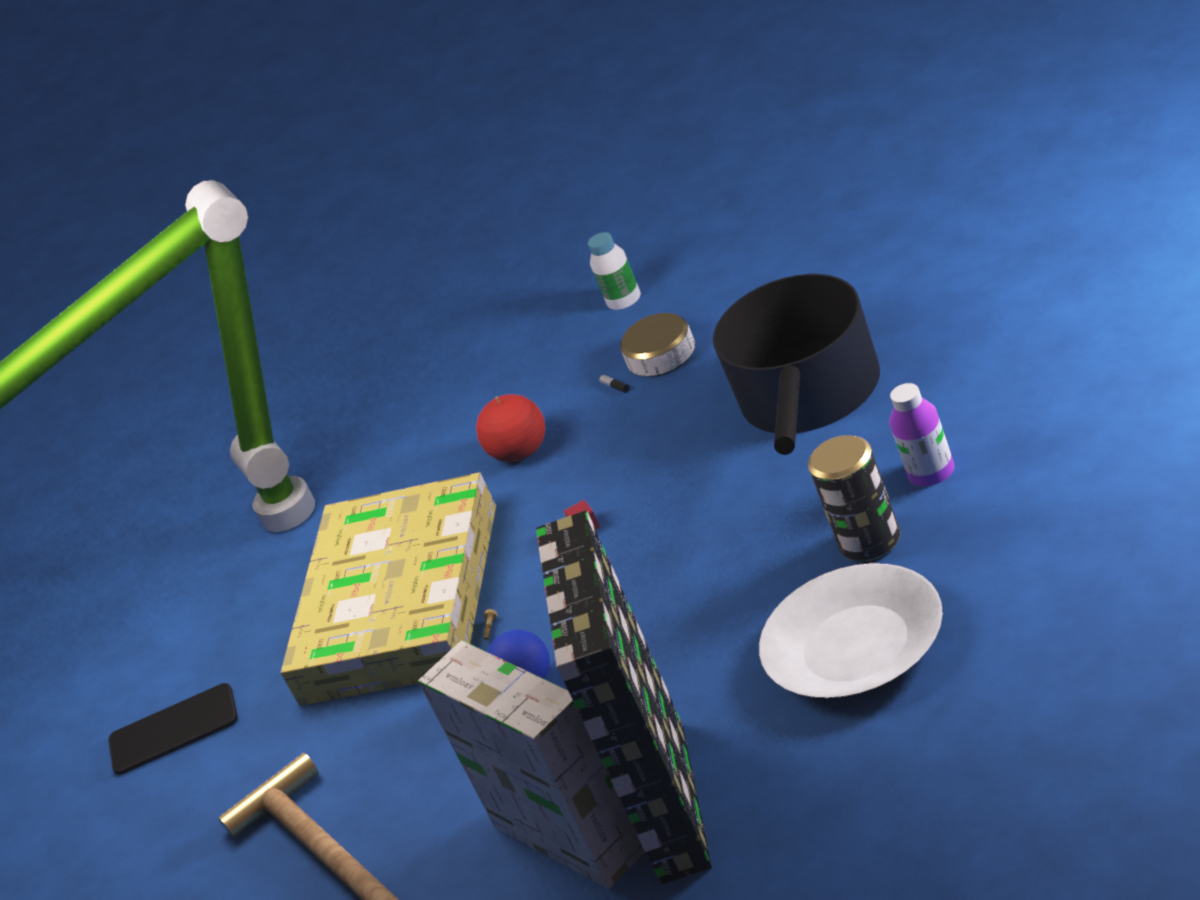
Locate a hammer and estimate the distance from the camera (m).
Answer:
[302, 826], 2.624 m

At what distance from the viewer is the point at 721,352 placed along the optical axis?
293.0 centimetres

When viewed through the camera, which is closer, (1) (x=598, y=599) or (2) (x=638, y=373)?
(1) (x=598, y=599)

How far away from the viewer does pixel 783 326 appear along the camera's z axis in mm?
2998

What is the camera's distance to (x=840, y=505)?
2639 mm

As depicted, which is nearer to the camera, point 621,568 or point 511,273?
point 621,568

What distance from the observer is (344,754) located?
107.44 inches

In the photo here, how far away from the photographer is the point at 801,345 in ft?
9.881

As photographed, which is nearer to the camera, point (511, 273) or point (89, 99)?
point (511, 273)

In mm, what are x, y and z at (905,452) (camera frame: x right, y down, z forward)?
(319, 3, 2727)

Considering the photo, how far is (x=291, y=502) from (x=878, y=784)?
91.6cm

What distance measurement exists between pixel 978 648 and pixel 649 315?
0.796 m

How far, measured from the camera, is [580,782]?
93.90 inches

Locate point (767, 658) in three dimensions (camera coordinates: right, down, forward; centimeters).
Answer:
(16.6, 20.7, 259.0)

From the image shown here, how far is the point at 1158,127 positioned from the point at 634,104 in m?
0.784

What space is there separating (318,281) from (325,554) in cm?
67.9

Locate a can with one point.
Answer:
(657,344)

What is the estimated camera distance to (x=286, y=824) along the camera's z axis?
2.644 metres

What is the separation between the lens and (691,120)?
350.3 centimetres
